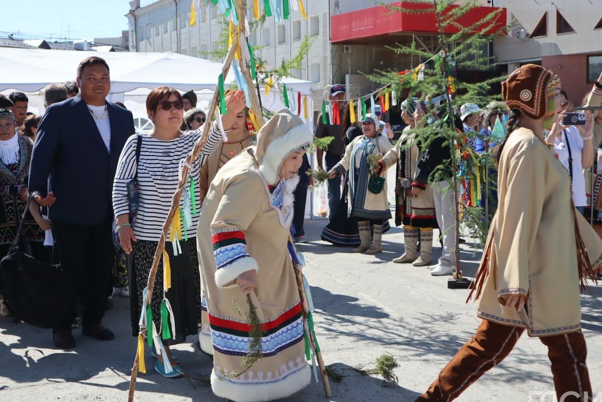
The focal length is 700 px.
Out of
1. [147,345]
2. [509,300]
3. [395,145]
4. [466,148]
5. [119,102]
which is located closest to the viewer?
[509,300]

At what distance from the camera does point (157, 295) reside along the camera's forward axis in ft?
14.8

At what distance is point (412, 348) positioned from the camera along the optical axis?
16.4 ft

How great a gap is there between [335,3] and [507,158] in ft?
114

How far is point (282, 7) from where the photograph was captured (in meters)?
4.39

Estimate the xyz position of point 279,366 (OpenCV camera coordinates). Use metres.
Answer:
(-0.12, 0.91, 3.82)

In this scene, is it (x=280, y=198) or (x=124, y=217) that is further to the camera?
(x=124, y=217)

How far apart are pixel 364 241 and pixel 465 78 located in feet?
79.2

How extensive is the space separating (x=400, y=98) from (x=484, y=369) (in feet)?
21.7

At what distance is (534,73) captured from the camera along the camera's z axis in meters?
3.47

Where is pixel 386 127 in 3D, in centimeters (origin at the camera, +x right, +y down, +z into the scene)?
(113, -97, 918)

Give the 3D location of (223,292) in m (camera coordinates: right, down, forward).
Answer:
(-0.42, 0.49, 3.76)

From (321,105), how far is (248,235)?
6.54 metres

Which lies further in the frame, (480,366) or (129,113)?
(129,113)

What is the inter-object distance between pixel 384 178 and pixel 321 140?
1553 mm

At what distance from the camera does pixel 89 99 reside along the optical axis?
5037 millimetres

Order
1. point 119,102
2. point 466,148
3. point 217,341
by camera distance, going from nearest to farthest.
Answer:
1. point 217,341
2. point 466,148
3. point 119,102

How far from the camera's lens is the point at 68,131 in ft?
16.2

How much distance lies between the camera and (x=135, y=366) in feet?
12.9

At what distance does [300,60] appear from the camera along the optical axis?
676cm

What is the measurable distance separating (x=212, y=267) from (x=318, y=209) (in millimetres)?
6608

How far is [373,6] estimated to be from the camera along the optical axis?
3679cm

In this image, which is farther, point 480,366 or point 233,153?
point 233,153
